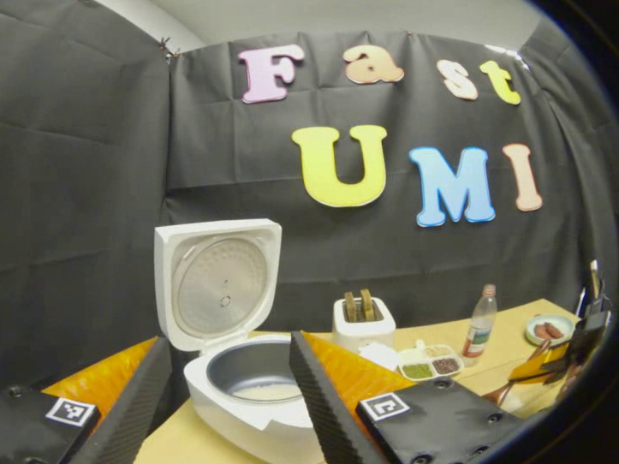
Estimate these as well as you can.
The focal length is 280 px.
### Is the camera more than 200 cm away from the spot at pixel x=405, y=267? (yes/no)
no

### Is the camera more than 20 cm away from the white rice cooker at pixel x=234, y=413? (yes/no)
yes

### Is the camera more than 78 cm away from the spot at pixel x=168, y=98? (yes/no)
yes

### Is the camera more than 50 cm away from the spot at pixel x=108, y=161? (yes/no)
yes

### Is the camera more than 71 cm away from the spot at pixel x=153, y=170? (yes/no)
yes

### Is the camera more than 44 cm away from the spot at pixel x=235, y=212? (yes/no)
yes

